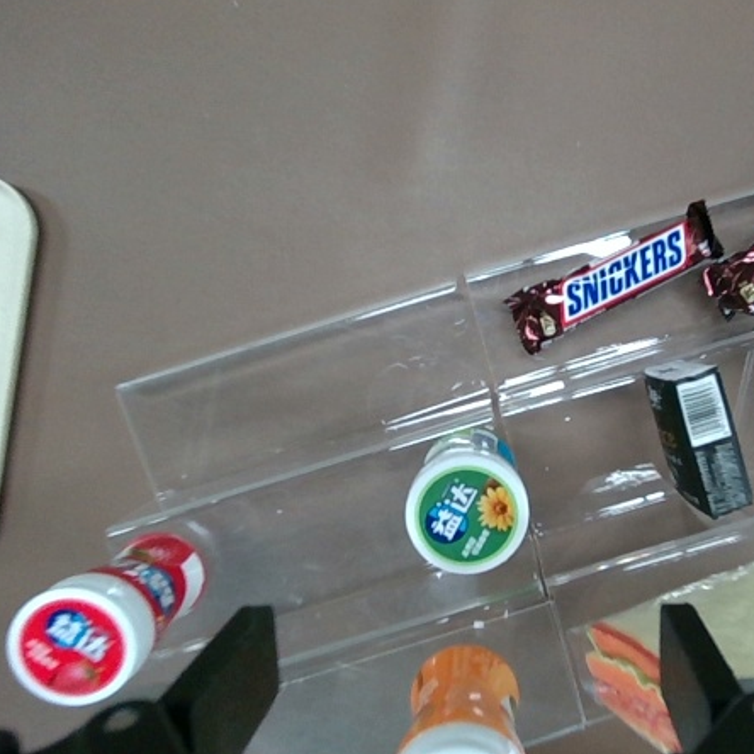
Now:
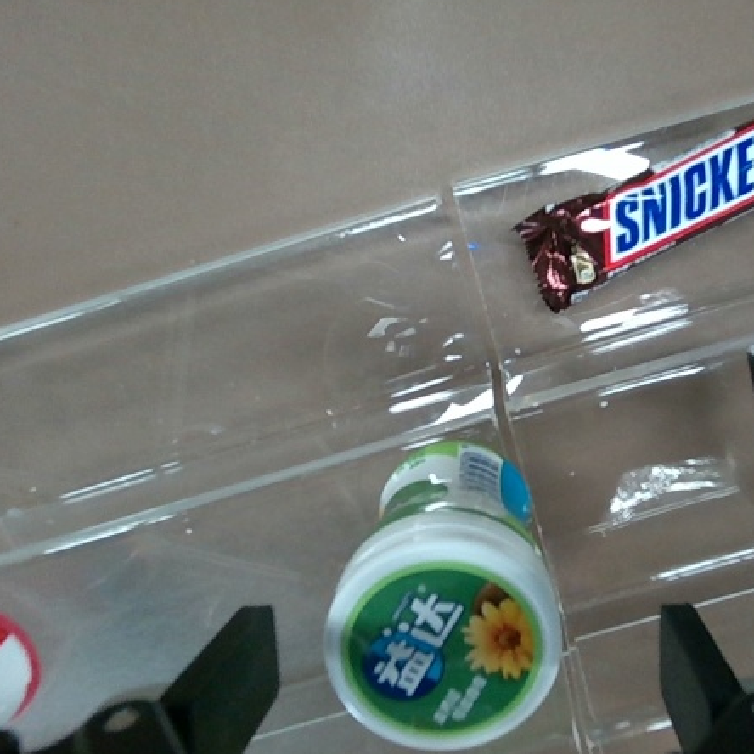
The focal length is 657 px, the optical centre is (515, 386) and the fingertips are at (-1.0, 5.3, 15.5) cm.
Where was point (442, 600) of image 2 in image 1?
[467, 486]
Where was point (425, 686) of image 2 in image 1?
[458, 535]
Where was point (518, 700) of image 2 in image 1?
[506, 543]
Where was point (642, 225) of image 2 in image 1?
[583, 298]
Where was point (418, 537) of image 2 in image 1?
[453, 455]
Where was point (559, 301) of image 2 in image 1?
[533, 347]
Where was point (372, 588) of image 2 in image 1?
[430, 481]
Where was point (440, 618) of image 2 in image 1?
[465, 497]
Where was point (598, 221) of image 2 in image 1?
[556, 296]
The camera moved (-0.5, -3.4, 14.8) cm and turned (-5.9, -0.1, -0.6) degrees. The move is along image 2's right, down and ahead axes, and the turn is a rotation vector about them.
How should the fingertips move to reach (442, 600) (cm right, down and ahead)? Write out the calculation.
Match in image 1: (467, 486)
Lens distortion: small
Corrected for the turn = (467, 486) rotated by (5.9, 0.1, 0.6) degrees = (468, 417)
Parallax in y = 417 - 600 = -183 px
Pixels from centre = 417 - 386 = 31 px
Depth = (focal length · move down - pixels from centre · move ahead) / parallax = (657 · (-3.4) - 31 · 14.8) / (-183) = (-2233.8 - 458.8) / (-183) = -2692.6 / (-183) = 14.7 cm
Right of the camera = (x - centre x) · depth / focal length = (442 - 515) · 14.7 / 657 = -1.6 cm
Down from the camera = (y - centre y) · depth / focal length = (600 - 386) · 14.7 / 657 = 4.8 cm
From the fingertips = (right, down, depth) - fingertips = (-1.6, 4.8, 14.7) - (-1.0, 5.3, 15.5) = (-0.6, -0.5, -0.8) cm
Between the fingers? yes
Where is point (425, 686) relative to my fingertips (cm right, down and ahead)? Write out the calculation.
Match in image 1: (458, 535)
Lens distortion: small
Corrected for the turn = (458, 535) rotated by (5.9, 0.1, 0.6) degrees = (459, 465)
Parallax in y = 465 - 686 = -221 px
Pixels from centre = 465 - 386 = 79 px
Depth = (focal length · move down - pixels from centre · move ahead) / parallax = (657 · (-3.4) - 79 · 14.8) / (-221) = (-2233.8 - 1169.2) / (-221) = -3403 / (-221) = 15.4 cm
Right of the camera = (x - centre x) · depth / focal length = (425 - 515) · 15.4 / 657 = -2.1 cm
Down from the camera = (y - centre y) · depth / focal length = (686 - 386) · 15.4 / 657 = 7.0 cm
From the fingertips = (right, down, depth) - fingertips = (-2.1, 7.0, 15.4) - (-1.0, 5.3, 15.5) = (-1.1, 1.7, -0.1) cm
Between the fingers? maybe
